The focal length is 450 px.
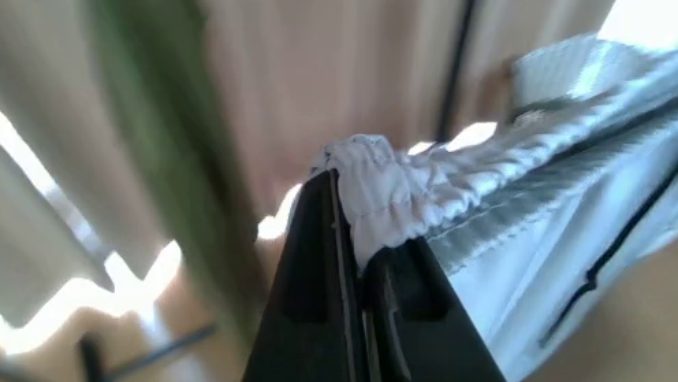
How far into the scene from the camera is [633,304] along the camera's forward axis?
1095 millimetres

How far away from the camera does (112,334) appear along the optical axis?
3.183ft

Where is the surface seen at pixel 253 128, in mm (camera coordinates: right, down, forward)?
(-166, -122, 865)

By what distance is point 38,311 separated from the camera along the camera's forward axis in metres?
0.95

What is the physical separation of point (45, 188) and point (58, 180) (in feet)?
0.08

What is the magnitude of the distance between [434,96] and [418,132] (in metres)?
0.10

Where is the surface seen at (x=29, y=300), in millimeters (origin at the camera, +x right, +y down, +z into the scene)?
(-664, 234, 914)

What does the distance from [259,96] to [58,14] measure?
0.34m

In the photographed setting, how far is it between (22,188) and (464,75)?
2.965 ft

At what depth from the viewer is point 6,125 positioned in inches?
24.48

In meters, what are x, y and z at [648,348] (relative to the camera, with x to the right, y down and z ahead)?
(0.695, 0.355, 1.032)

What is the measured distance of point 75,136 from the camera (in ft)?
2.32

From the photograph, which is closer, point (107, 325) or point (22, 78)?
point (22, 78)

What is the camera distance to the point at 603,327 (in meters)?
1.06

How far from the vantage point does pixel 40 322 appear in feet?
3.17

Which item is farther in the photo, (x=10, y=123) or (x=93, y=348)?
(x=93, y=348)

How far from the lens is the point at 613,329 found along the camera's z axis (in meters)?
1.05

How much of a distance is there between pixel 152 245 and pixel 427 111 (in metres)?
0.69

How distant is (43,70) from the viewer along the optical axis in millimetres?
619

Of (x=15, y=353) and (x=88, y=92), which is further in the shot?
(x=15, y=353)

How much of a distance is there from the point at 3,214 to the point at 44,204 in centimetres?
7.3
